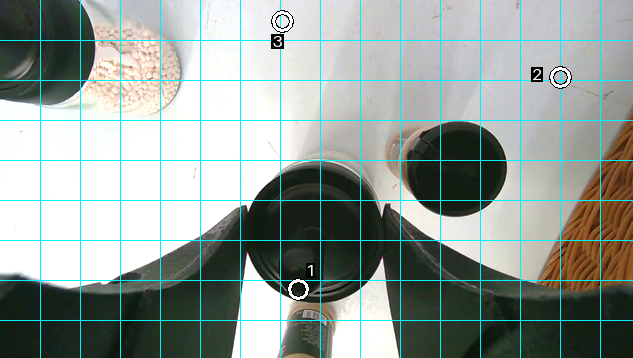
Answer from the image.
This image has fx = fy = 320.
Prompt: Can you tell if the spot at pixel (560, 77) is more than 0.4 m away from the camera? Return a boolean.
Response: false

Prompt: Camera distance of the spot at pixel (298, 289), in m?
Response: 0.108 m

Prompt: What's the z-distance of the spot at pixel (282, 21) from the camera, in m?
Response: 0.231 m

